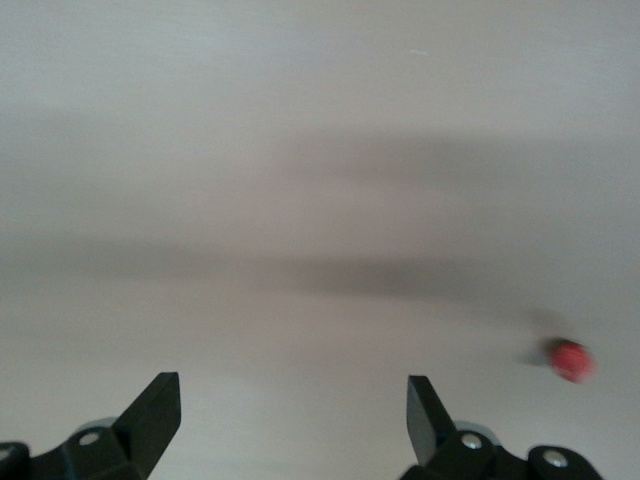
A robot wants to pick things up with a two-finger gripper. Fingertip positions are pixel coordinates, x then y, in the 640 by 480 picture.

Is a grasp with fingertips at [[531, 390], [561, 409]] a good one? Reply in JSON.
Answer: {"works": false, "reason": "misses"}

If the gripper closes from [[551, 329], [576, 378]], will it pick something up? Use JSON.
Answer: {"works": true}

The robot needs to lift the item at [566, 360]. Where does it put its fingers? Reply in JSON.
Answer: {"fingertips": [[544, 378], [584, 330]]}

